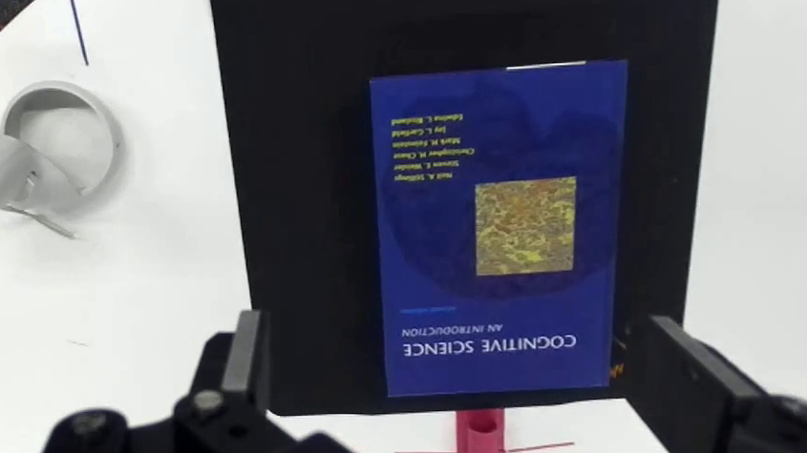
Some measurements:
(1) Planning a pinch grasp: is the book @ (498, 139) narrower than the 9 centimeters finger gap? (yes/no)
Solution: no
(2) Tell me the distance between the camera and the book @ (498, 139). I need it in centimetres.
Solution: about 47.6 centimeters
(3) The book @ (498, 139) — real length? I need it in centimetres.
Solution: about 25.8 centimeters
